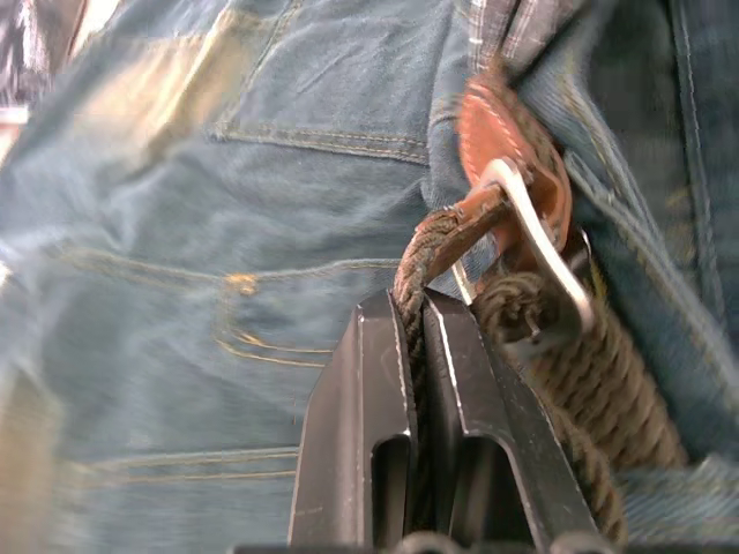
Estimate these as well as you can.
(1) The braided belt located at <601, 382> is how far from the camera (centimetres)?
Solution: 9 centimetres
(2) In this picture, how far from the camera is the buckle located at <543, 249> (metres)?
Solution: 0.09 metres
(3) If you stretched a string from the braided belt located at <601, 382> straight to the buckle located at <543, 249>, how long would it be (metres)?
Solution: 0.03 metres
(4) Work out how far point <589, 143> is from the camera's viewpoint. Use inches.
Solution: 4 inches
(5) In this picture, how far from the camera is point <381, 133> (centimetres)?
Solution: 21 centimetres
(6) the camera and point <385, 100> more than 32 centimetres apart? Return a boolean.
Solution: false
